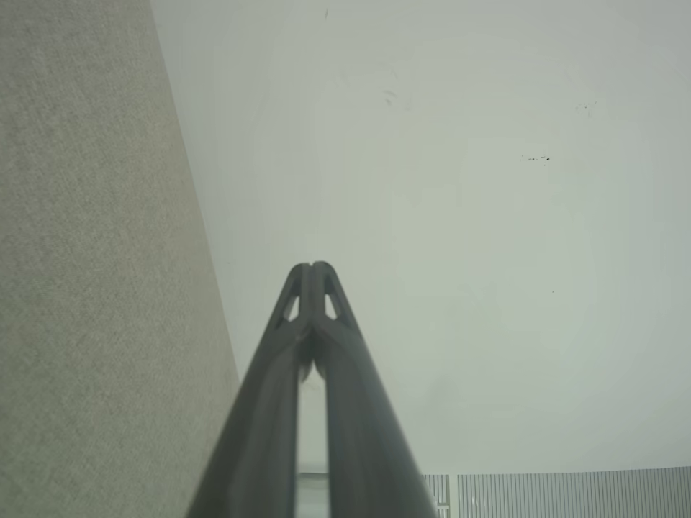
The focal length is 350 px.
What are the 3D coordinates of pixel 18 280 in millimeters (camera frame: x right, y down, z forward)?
(-148, 10, 148)

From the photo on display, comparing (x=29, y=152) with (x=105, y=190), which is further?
(x=105, y=190)

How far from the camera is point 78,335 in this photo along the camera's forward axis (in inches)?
7.33

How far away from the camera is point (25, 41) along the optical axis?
0.484ft

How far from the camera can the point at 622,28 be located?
466mm

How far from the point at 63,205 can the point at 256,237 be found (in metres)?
0.474

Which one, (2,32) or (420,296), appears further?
(420,296)

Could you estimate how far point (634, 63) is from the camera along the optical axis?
0.492 m

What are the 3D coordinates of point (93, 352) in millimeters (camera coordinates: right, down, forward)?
(-147, 55, 198)

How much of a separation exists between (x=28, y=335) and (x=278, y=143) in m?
0.454

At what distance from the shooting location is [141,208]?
0.821 ft

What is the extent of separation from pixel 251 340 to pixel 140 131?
0.627 m

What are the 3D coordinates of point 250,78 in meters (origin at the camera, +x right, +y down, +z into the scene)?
(-0.137, -0.261, 0.491)

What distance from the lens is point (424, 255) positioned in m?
0.691

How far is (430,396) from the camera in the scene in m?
0.910

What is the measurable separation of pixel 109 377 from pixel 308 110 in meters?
0.440

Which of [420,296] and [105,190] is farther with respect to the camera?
[420,296]

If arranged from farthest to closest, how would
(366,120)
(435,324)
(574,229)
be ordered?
(435,324) → (574,229) → (366,120)

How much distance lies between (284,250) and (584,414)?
0.879 m

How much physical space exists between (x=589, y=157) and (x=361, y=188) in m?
0.374

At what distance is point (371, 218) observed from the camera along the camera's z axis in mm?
638

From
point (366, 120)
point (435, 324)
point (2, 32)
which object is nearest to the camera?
point (2, 32)

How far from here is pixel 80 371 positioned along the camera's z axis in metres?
0.188
